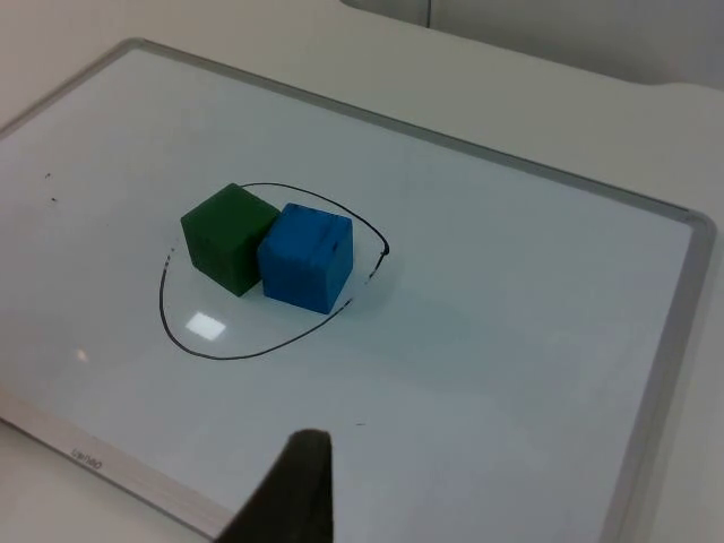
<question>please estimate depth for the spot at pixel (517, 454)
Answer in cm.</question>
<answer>40.6 centimetres from the camera.</answer>
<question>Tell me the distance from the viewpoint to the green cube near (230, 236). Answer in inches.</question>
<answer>That's 17.9 inches.</answer>
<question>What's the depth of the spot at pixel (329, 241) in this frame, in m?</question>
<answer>The camera is 0.449 metres from the spot at pixel (329, 241).</answer>
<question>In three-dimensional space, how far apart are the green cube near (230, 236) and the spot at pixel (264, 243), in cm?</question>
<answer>roughly 2.4 centimetres</answer>
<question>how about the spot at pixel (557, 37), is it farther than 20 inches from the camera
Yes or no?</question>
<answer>Yes.</answer>
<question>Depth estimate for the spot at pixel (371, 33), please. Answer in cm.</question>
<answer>I'd estimate 72.1 centimetres.</answer>
